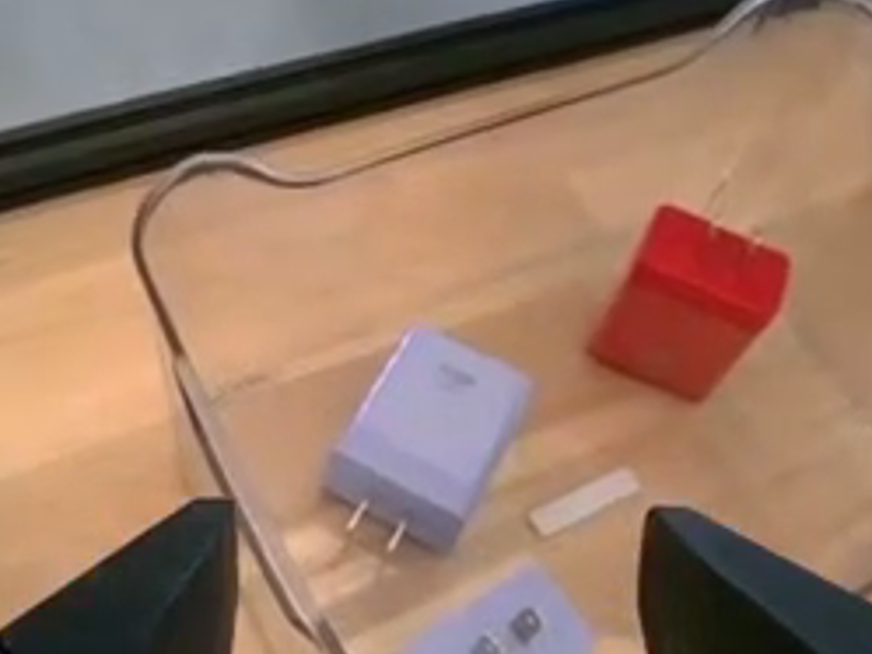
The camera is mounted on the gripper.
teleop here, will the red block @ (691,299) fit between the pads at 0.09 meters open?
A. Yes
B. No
A
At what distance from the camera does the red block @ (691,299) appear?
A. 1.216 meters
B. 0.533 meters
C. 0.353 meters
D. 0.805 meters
C
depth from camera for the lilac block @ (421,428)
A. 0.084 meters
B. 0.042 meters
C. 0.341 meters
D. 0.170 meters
C
